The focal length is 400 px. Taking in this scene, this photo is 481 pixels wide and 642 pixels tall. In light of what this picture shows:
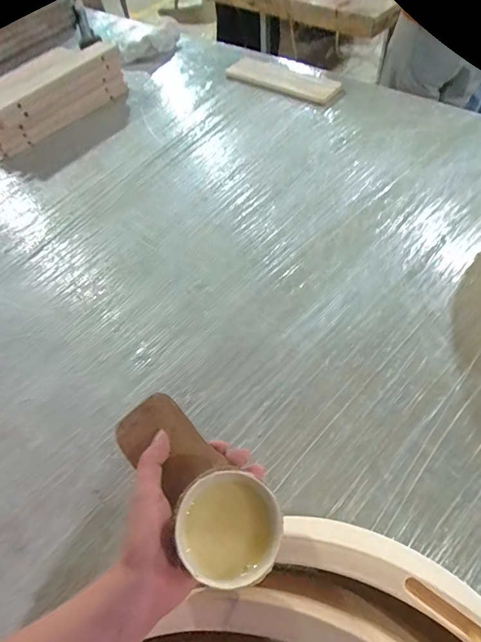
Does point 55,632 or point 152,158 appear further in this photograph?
point 152,158

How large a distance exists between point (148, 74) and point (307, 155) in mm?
571

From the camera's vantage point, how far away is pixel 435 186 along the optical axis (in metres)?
0.72

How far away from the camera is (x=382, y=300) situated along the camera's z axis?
0.59 meters

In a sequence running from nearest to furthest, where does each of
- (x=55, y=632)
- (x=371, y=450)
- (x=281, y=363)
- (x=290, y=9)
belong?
(x=55, y=632) → (x=371, y=450) → (x=281, y=363) → (x=290, y=9)

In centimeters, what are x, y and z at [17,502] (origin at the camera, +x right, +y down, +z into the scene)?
(-26.1, 21.1, 46.9)

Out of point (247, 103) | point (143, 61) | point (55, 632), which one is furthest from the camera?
point (143, 61)

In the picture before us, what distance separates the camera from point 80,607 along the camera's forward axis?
0.29m

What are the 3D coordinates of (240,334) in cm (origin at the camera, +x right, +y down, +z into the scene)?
(0.0, 1.9, 58.2)

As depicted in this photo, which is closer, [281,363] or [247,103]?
[281,363]

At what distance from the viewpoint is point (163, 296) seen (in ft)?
2.06

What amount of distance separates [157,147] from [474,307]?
0.68 m

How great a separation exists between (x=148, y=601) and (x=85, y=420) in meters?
0.27

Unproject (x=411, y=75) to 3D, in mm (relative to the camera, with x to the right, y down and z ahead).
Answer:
(494, -707, 1157)

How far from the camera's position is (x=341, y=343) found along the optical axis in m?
0.56

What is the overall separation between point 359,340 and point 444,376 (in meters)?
0.12

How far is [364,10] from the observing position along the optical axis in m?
1.20

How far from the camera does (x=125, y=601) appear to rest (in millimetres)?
288

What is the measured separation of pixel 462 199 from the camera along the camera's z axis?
0.70 metres

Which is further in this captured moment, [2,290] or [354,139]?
[354,139]

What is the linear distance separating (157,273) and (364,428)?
0.39m

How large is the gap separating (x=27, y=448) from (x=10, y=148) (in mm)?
690

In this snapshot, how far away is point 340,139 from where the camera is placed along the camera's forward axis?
82.9 cm
